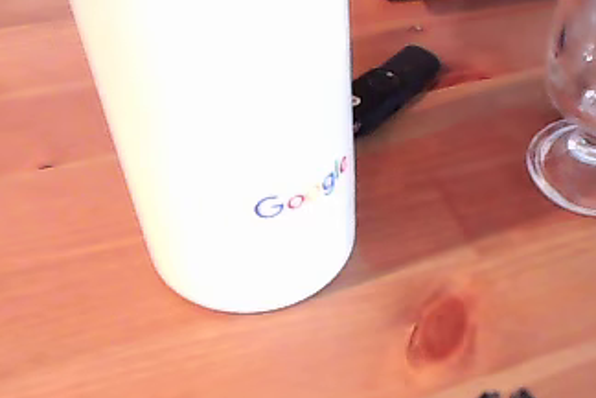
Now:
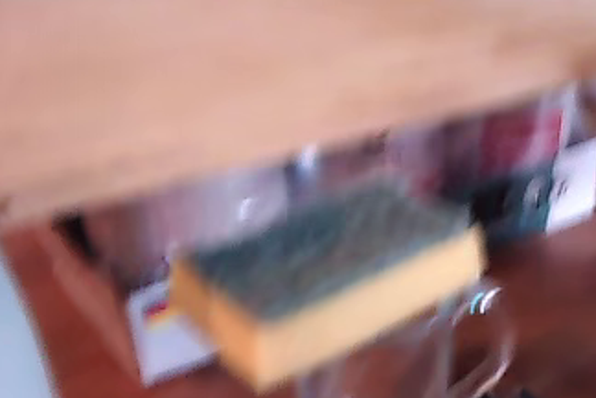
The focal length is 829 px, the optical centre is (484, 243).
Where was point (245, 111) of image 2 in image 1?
out of view
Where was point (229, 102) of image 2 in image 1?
out of view
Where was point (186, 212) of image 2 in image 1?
out of view
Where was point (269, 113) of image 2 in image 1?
out of view
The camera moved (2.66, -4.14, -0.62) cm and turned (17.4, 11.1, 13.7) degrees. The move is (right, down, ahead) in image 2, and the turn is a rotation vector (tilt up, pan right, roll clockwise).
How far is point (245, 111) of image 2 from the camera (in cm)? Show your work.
Match in image 1: out of view, so can't triangulate
Estimated depth ≈ 35.1 cm
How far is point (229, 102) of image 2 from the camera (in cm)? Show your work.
Match in image 1: out of view, so can't triangulate
Estimated depth ≈ 36.0 cm
